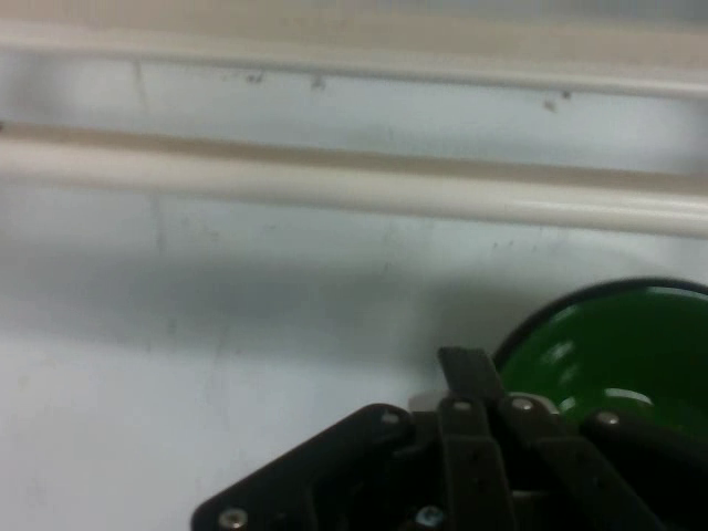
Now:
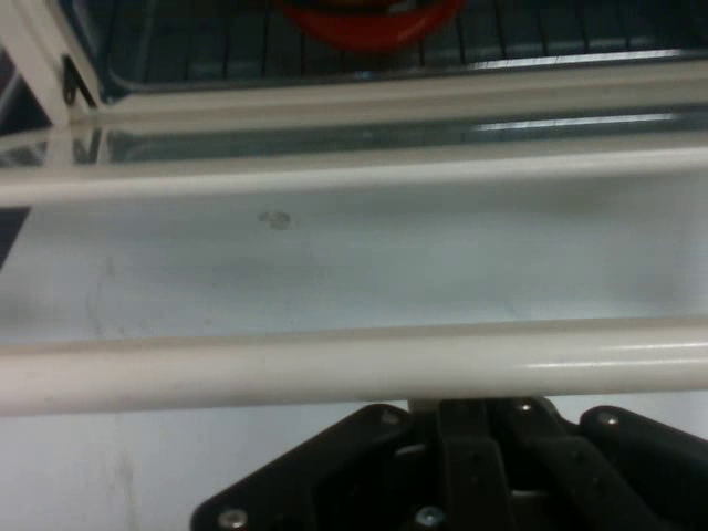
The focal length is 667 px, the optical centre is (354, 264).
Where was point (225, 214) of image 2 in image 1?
out of view
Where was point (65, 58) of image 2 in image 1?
out of view
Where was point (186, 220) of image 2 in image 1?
out of view
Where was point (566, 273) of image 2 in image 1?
[591, 26]
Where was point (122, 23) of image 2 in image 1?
out of view
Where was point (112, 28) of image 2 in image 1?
out of view
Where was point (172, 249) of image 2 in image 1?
out of view
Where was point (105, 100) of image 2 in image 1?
out of view
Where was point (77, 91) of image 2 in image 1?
out of view
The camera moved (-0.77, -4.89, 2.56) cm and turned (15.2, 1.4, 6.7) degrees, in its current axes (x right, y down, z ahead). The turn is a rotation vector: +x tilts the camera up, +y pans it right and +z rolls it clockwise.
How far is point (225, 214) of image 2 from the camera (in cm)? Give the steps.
Match in image 1: out of view, so can't triangulate
Depth ≈ 41.8 cm
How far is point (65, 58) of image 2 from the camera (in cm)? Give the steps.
Match in image 1: out of view, so can't triangulate
Depth ≈ 37.6 cm
